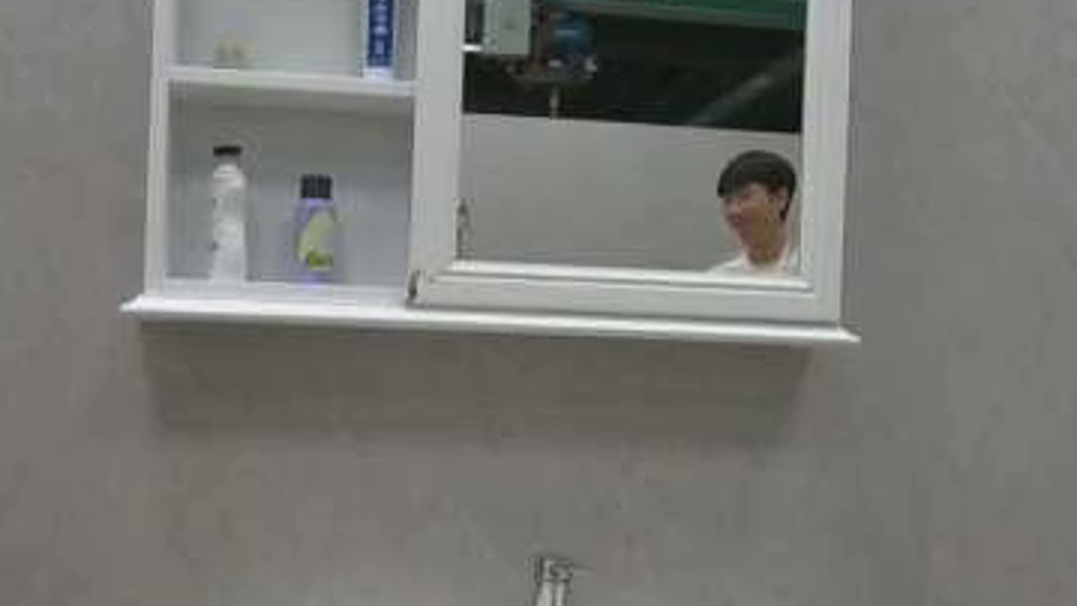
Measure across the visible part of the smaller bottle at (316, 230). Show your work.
Real span ≈ 11.7 cm
Edges: (316, 175), (316, 283)
Apparent span = 283 - 175 = 108 px
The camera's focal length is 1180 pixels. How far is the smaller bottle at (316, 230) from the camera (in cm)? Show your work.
Distance = focal length · real span / apparent span = 1180 · 11.7 / 108 = 127.8 cm
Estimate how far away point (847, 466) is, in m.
1.416
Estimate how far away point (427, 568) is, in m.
1.360
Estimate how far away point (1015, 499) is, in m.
1.443
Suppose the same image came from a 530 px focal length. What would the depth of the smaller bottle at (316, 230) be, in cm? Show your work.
Distance = focal length · real span / apparent span = 530 · 11.7 / 108 = 57.4 cm
